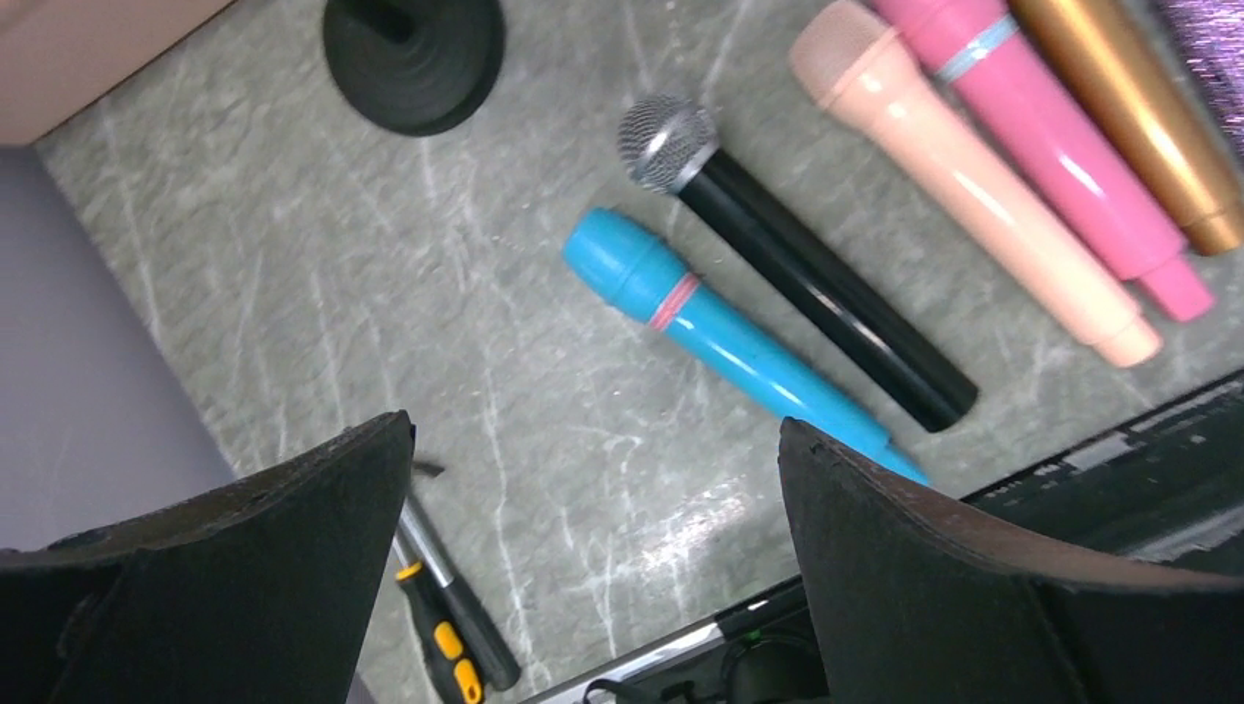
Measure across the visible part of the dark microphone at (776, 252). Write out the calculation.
Real size ≈ 23.3 cm
Endpoints: (631, 107), (950, 425)
Size in pixels = √((950 - 631)² + (425 - 107)²) = 450 px
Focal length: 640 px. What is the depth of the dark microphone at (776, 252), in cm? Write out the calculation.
Distance from the camera = focal length × real size / size in pixels = 640 × 23.3 / 450 = 33.1 cm
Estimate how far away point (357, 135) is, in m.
0.389
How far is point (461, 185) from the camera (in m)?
0.382
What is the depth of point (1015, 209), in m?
0.304
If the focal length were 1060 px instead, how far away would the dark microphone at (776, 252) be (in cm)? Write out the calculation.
Distance from the camera = focal length × real size / size in pixels = 1060 × 23.3 / 450 = 54.9 cm
